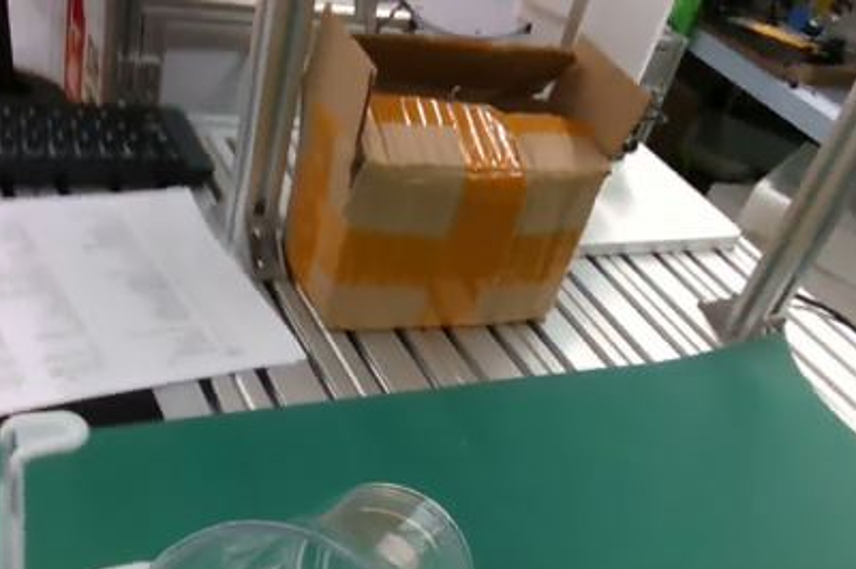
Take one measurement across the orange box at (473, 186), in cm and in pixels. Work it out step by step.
Actual size ≈ 21.8 cm
Edge pixels: (297, 167), (593, 199)
Size in pixels = √((593 - 297)² + (199 - 167)²) = 298 px
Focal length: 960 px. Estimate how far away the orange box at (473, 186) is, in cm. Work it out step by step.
Depth = focal length · actual size / size in pixels = 960 · 21.8 / 298 = 70.2 cm
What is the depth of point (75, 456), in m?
0.546
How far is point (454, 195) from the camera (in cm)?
65.7
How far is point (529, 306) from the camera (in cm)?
76.8
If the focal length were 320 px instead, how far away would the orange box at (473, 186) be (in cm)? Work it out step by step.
Depth = focal length · actual size / size in pixels = 320 · 21.8 / 298 = 23.4 cm
